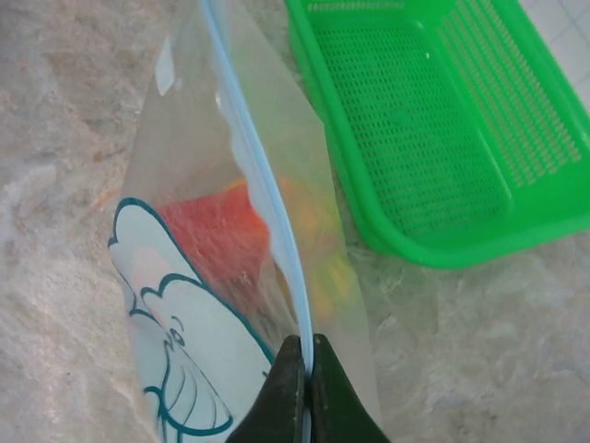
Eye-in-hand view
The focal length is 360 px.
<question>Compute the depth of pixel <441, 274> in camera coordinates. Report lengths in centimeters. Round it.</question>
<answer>37 cm.</answer>
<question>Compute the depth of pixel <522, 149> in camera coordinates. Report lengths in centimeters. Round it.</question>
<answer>40 cm.</answer>
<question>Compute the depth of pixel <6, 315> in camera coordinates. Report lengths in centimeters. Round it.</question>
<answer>28 cm.</answer>
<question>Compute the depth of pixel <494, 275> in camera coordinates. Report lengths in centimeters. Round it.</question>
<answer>38 cm.</answer>
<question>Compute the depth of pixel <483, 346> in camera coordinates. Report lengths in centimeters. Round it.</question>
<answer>35 cm.</answer>
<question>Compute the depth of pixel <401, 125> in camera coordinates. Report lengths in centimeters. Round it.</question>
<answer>42 cm.</answer>
